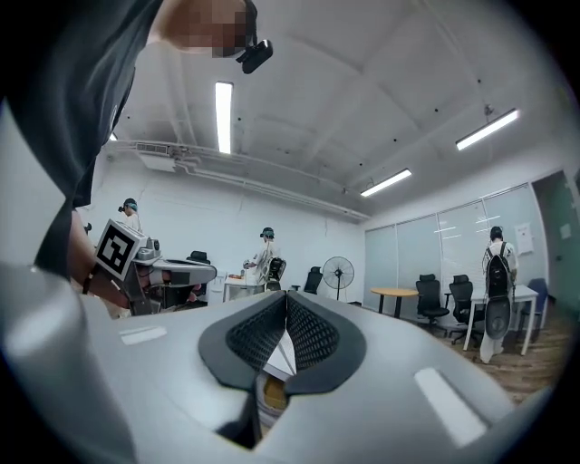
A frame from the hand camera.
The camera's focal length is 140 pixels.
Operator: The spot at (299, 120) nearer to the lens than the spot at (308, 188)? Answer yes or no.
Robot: yes
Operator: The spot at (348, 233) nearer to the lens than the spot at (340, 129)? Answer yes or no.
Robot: no
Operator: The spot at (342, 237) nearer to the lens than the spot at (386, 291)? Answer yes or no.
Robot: no
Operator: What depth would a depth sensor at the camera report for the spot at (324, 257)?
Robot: 3.86 m
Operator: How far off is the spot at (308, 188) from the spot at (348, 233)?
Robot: 1.98 m
